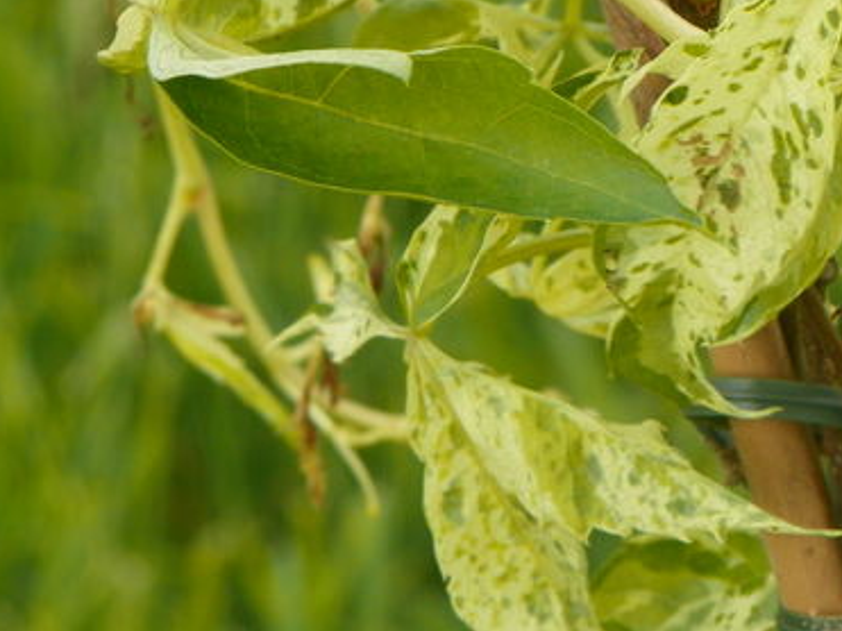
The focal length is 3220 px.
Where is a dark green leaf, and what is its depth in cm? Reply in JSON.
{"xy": [430, 137], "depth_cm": 50.1}
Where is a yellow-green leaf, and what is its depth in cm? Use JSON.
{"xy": [741, 180], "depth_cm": 52.3}
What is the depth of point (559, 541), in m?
0.568
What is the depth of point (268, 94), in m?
0.498
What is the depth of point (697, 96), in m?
0.523
